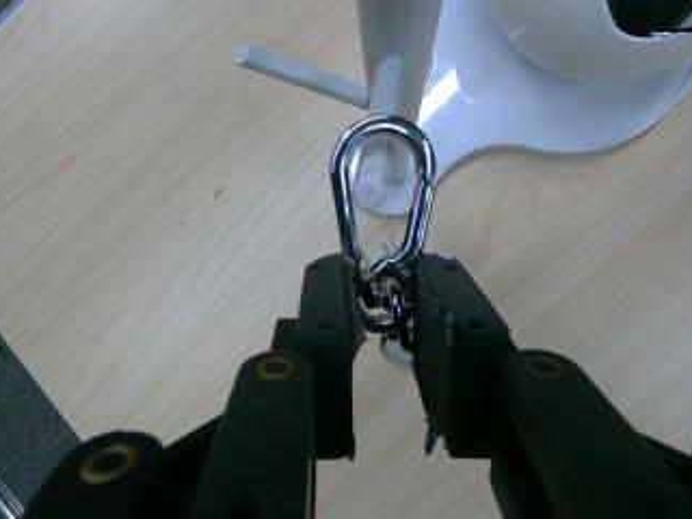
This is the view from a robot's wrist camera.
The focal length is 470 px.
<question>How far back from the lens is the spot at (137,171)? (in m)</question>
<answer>I'd say 0.335 meters.</answer>
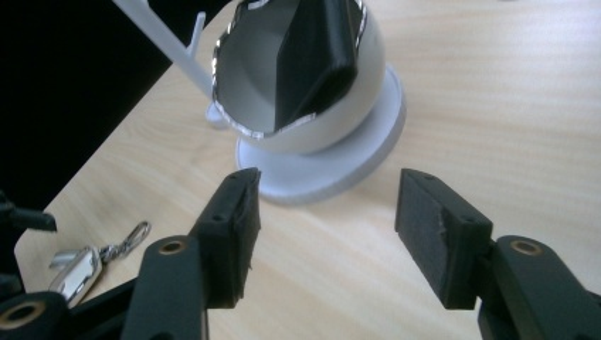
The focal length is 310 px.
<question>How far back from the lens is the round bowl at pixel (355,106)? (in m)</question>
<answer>I'd say 0.209 meters.</answer>
